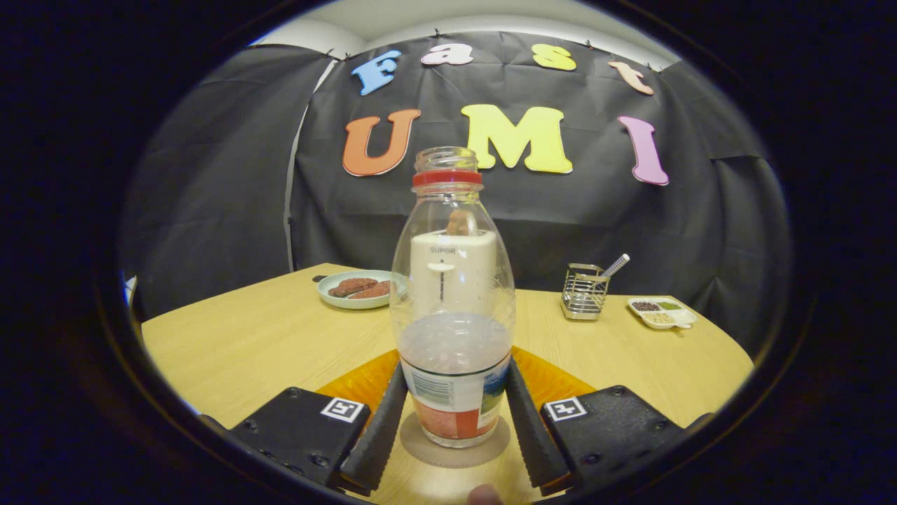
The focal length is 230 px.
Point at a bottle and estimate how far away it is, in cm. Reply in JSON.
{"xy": [453, 309], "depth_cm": 9.3}
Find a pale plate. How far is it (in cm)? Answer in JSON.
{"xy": [381, 275], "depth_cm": 53.9}
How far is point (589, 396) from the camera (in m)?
0.066
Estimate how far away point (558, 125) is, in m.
0.532
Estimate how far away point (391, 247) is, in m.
0.707
